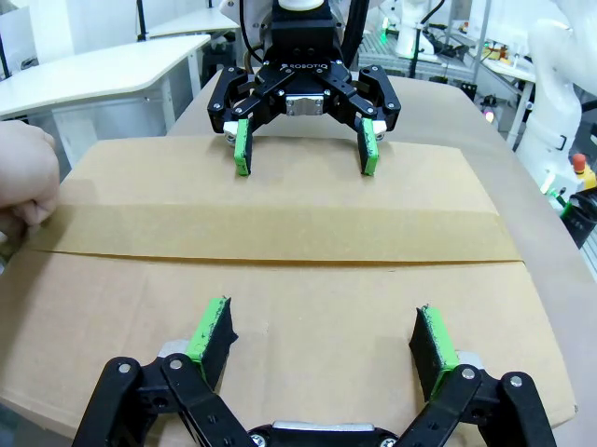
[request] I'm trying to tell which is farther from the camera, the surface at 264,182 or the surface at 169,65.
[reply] surface at 169,65
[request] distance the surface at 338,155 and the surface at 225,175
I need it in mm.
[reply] 91
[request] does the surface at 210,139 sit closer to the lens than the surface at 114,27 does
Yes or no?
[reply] yes
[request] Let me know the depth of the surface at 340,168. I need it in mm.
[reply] 253
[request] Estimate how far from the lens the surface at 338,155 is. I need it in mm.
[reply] 266
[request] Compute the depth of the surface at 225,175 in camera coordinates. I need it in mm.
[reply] 245
